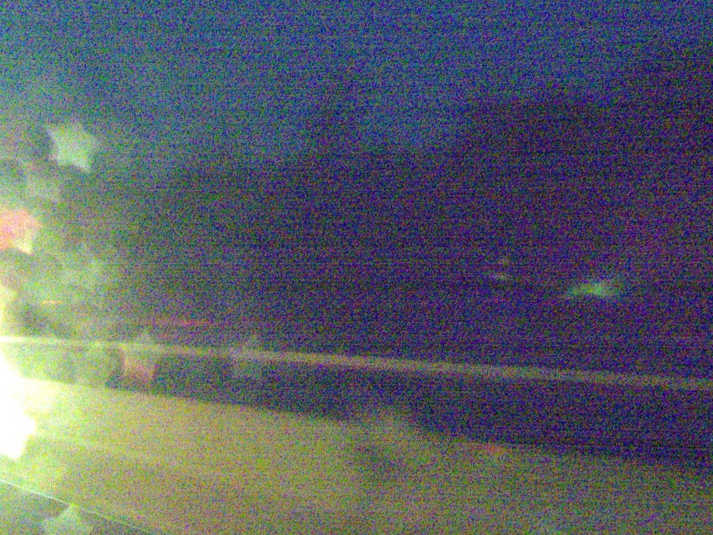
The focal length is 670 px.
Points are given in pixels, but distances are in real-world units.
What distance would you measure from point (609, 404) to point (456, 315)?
25.9 metres

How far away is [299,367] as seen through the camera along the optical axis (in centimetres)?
594

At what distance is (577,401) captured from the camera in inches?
181

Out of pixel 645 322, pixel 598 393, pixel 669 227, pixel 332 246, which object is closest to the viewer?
pixel 598 393

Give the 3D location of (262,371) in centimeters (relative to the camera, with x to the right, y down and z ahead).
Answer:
(-89, 95, 617)

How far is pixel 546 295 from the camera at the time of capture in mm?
33672

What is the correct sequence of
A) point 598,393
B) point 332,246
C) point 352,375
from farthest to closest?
point 332,246 > point 352,375 > point 598,393

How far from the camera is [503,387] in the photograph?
4909 millimetres

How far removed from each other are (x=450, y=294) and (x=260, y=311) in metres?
11.1

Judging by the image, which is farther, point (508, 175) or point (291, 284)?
point (291, 284)

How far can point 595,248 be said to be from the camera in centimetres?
2932

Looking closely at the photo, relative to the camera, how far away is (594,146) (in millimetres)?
32985

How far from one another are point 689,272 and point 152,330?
26.7 metres

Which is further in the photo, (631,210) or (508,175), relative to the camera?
(508,175)

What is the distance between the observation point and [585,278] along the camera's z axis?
41.9 m

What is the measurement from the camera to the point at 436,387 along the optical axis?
5176 mm

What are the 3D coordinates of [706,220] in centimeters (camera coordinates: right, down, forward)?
(1358, -175, 2815)

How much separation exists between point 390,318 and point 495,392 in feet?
81.4

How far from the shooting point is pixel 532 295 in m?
34.0

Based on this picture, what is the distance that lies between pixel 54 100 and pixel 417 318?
89.6 ft

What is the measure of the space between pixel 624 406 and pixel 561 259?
100 ft

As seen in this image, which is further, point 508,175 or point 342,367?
point 508,175

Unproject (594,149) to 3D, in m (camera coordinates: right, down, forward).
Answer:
(11.09, -5.39, 33.34)
